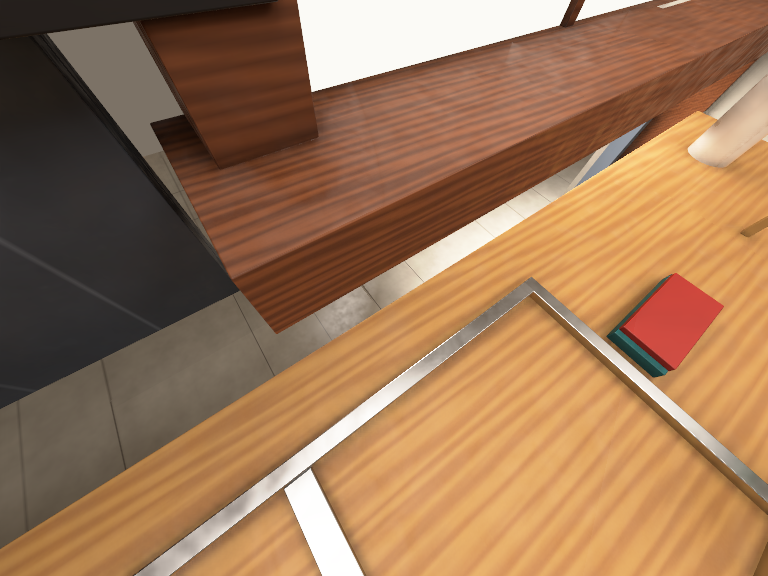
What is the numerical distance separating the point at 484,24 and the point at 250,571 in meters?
0.87

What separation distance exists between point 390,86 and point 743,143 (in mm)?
1004

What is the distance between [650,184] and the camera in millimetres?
721

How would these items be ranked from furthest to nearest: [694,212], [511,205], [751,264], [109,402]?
[511,205] > [109,402] > [694,212] > [751,264]

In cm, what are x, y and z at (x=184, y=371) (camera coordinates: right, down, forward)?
(-96.4, 40.3, 130.0)

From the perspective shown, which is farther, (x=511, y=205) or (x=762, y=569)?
(x=511, y=205)

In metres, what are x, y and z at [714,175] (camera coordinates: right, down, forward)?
(0.930, -0.317, 0.757)

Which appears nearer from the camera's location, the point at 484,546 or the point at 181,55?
the point at 181,55

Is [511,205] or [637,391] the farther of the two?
[511,205]

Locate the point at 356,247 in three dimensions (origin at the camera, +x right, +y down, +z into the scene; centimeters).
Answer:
(-3.0, -4.5, 29.8)

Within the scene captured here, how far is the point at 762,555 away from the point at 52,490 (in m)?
1.97

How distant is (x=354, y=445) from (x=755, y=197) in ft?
3.87

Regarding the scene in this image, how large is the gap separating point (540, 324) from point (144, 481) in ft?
2.11

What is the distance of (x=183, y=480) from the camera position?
35.2 centimetres

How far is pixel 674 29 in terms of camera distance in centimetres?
60.6

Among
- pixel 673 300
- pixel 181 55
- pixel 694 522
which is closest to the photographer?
pixel 181 55

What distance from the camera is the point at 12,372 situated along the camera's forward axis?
377mm

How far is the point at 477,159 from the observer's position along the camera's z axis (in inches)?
12.70

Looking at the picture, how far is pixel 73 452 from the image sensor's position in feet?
3.67

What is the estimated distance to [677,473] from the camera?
38.6 cm

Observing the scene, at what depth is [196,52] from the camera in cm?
21.5

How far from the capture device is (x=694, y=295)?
0.50 metres

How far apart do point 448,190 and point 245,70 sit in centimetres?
23.3
